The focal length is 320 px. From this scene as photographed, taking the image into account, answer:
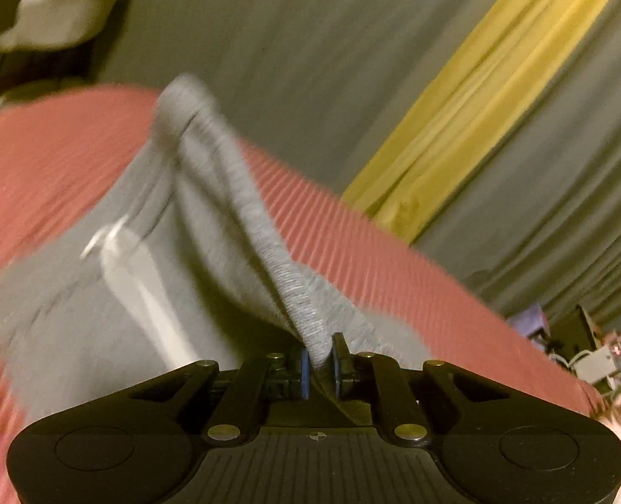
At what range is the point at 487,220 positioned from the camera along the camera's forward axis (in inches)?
40.92

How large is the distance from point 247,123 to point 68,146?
0.812 m

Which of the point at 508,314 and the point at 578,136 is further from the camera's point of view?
the point at 508,314

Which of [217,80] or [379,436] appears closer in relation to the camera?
[379,436]

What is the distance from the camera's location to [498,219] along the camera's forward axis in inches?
40.39

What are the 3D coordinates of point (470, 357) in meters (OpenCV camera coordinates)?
(0.265, 0.174, 0.463)

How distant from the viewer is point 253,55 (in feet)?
2.912

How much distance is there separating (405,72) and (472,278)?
857 mm

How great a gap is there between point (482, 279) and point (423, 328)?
3.091 ft

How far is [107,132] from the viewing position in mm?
355

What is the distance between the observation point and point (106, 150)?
0.334 meters

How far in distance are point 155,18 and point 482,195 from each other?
135.0cm

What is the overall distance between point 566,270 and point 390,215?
861 millimetres

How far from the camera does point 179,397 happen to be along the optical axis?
0.070 meters

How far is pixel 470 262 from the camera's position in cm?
116.9

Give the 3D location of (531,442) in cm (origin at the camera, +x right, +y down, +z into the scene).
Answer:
(4.7, 4.0, 4.6)

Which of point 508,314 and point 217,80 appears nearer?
point 217,80

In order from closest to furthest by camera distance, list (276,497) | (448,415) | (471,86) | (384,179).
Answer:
(276,497)
(448,415)
(471,86)
(384,179)

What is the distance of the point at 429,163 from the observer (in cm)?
99.5

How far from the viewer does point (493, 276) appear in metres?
1.185

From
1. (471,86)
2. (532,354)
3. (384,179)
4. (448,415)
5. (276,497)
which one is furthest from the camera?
(384,179)

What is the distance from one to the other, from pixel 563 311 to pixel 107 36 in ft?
8.043

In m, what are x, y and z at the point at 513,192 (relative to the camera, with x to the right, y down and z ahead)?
(0.718, -0.221, 0.954)
